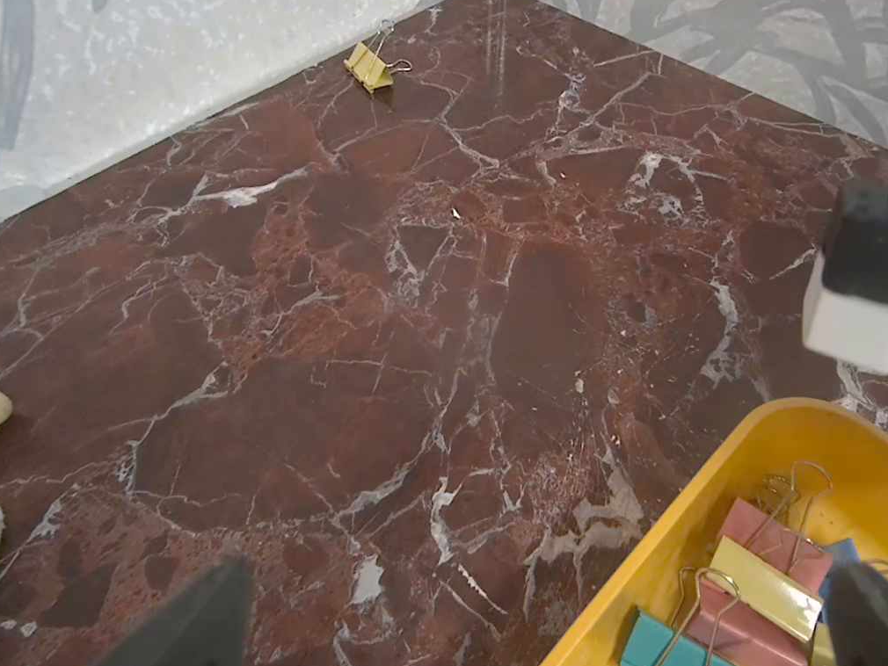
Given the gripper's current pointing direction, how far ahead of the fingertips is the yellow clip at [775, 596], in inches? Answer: 4.7
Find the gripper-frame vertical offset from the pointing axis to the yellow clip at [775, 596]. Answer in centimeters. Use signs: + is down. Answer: +16.9
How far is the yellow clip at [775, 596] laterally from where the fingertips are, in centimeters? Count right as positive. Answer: +11.3
